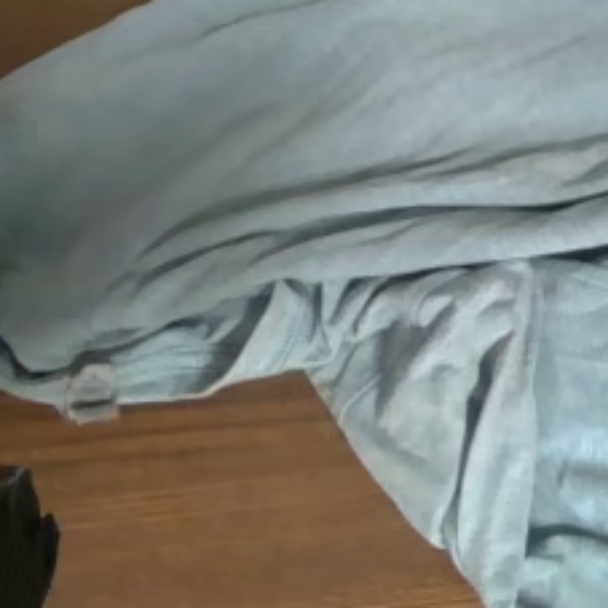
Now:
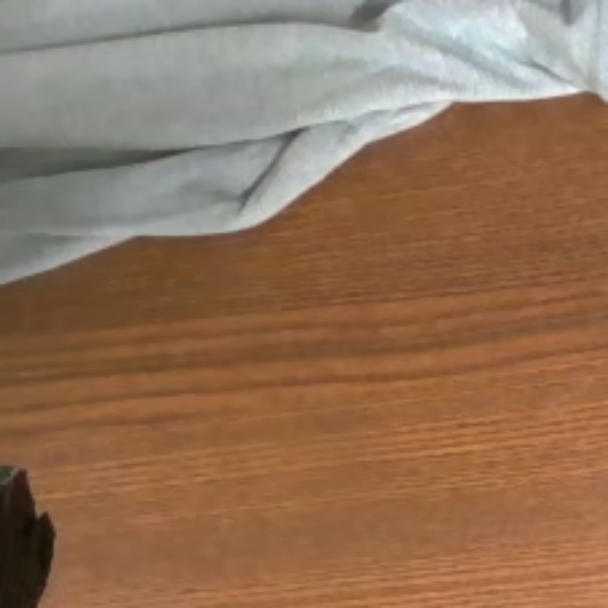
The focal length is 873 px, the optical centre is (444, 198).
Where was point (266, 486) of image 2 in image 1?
[284, 514]
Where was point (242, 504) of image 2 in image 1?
[261, 533]
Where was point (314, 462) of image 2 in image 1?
[330, 490]
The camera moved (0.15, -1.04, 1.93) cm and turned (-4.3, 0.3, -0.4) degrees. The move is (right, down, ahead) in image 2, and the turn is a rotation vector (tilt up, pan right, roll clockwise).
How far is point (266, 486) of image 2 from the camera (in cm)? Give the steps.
Same point in image 1: (284, 514)
Lens distortion: small
Corrected for the turn = (284, 514) rotated by (4.3, -0.3, 0.4) degrees = (281, 441)
Disparity in y = 441 − 486 = -45 px
Pixels from centre = 441 − 198 = 243 px
Depth = (focal length × move down − pixels from centre × move ahead) ÷ disparity = (873 × (-1.04) − 243 × 1.93) ÷ (-45) = (-907.92 − 468.99) ÷ (-45) = -1376.91 ÷ (-45) = 30.6 cm
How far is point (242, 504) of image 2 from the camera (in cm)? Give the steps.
Same point in image 1: (261, 533)
Lens distortion: small
Corrected for the turn = (261, 533) rotated by (4.3, -0.3, 0.4) degrees = (259, 459)
Disparity in y = 459 − 504 = -45 px
Pixels from centre = 459 − 198 = 261 px
Depth = (focal length × move down − pixels from centre × move ahead) ÷ disparity = (873 × (-1.04) − 261 × 1.93) ÷ (-45) = (-907.92 − 503.73) ÷ (-45) = -1411.65 ÷ (-45) = 31.4 cm
